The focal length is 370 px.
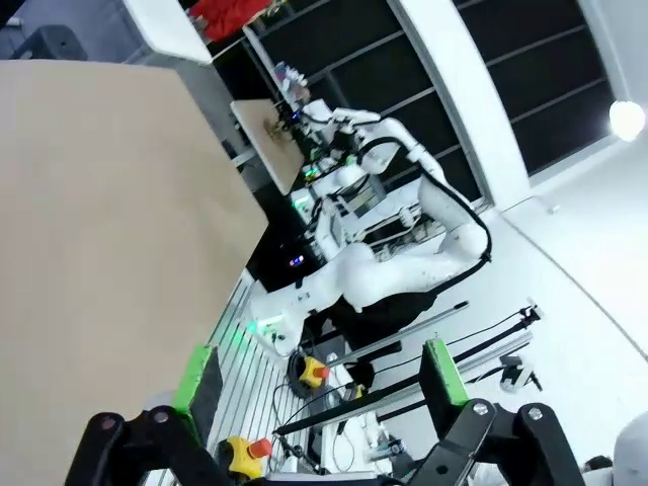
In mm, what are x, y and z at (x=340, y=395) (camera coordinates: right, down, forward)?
(65, 530, 1259)

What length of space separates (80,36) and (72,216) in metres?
1.328

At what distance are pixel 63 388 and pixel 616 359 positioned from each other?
8.459ft

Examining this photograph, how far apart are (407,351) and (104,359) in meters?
2.655

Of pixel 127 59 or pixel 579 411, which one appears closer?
pixel 127 59

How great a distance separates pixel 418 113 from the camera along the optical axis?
14.501 feet

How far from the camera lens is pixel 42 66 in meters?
0.440

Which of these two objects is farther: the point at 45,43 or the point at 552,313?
the point at 552,313

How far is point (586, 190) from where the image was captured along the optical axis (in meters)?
3.457

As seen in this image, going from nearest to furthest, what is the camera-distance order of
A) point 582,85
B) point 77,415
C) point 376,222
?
point 77,415, point 376,222, point 582,85

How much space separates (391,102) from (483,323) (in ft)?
9.685

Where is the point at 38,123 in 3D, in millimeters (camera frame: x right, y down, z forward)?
(-428, -190, 411)

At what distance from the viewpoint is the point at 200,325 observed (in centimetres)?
61.2

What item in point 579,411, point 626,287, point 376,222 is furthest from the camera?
point 376,222

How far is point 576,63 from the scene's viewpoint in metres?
3.684

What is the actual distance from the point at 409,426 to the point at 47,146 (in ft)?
7.940

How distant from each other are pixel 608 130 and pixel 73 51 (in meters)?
6.058

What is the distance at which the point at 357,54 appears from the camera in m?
4.104

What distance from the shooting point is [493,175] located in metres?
4.489

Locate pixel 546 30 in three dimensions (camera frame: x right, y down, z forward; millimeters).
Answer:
(2927, -2856, 3565)

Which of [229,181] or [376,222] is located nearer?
[229,181]

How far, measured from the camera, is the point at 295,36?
4.035m

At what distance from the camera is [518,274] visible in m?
3.130
